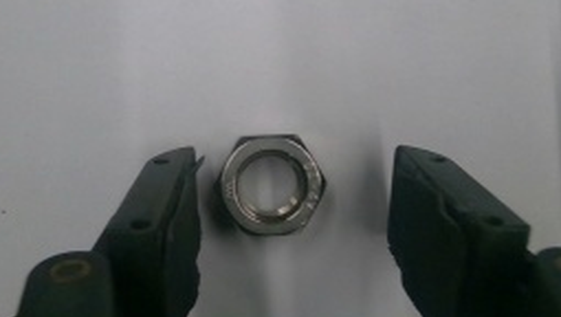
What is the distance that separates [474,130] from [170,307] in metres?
0.082

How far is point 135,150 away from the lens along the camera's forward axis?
10.8 centimetres

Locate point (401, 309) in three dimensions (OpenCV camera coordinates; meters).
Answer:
(0.028, 0.036, 0.114)

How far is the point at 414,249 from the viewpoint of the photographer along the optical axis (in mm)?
84

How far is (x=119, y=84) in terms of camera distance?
0.107 m

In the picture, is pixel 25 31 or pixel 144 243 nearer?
pixel 144 243

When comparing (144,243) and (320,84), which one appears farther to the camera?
(320,84)

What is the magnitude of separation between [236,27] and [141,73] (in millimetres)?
24

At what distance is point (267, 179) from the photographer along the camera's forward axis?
4.31 inches

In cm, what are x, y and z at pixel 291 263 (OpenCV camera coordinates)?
(0.2, 2.4, 11.2)

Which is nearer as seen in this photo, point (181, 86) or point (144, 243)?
point (144, 243)

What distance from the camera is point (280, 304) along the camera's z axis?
11.2cm

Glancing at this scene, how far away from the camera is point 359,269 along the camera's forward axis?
0.113 metres

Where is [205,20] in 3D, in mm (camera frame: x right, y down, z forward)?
(-17, -31, 108)

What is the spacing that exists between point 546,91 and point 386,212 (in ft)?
0.154

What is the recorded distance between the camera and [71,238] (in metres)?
0.108

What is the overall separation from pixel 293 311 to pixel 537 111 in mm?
74

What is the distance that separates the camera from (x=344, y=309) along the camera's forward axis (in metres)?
0.113

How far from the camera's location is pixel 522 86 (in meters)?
0.114

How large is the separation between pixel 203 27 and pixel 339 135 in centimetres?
4.0
